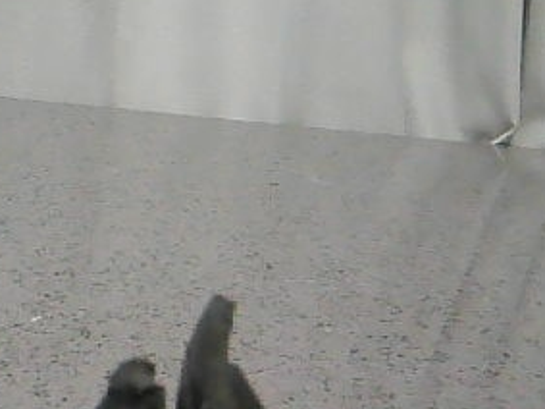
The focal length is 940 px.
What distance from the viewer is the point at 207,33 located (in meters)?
0.770

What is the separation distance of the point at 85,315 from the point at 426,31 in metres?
0.483

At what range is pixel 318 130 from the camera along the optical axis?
0.801m

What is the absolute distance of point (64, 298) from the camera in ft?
1.338

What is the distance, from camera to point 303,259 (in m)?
0.496

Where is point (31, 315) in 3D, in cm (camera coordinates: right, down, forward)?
(-10.0, 4.6, 38.6)

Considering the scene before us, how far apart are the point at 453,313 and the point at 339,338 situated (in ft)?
0.236

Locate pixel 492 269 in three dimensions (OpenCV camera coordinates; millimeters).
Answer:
(116, 35, 518)

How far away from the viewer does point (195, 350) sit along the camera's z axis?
0.131 meters

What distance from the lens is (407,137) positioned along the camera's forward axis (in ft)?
2.661

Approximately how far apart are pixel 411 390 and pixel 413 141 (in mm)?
447

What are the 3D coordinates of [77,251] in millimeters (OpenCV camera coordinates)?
(-97, 23, 462)

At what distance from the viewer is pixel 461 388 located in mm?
379

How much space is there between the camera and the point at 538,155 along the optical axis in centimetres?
80.6

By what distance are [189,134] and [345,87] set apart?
14.8 cm

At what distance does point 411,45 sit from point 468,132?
0.302 feet

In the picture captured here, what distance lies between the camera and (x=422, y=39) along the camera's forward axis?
790mm

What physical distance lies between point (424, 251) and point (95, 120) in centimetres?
31.4
